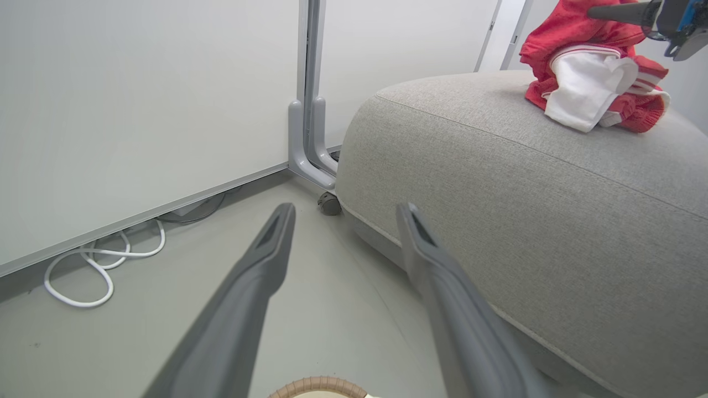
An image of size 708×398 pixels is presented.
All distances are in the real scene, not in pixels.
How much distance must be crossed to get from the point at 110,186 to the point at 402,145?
48.8 cm

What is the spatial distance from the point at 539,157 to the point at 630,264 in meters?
0.135

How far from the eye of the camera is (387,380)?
1.298 feet

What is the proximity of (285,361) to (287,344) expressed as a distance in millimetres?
25

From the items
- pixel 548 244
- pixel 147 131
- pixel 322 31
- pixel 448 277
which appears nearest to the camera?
pixel 448 277

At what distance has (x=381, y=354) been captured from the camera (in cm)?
42.6

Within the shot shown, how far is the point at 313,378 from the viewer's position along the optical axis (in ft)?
0.812

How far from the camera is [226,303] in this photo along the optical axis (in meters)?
0.064

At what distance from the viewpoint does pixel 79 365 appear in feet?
1.152

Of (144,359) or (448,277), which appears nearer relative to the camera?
(448,277)

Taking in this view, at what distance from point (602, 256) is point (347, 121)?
706 mm

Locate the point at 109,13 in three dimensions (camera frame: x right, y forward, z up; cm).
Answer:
(-33.2, 34.3, 24.1)

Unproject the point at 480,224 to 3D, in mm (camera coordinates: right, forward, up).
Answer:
(163, 346, -44)

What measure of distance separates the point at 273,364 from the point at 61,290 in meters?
0.394

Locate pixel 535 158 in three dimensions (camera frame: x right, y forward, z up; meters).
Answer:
(0.206, 0.302, 0.036)

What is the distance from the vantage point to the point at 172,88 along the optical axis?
0.448m

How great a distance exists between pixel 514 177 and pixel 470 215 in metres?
0.072

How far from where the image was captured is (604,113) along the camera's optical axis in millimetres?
308

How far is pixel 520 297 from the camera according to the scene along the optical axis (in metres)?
0.337

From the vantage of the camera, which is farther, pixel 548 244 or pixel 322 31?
pixel 322 31

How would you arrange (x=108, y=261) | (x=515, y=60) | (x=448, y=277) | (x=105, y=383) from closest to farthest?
1. (x=448, y=277)
2. (x=105, y=383)
3. (x=108, y=261)
4. (x=515, y=60)

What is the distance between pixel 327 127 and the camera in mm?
797

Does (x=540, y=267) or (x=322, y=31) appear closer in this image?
(x=540, y=267)
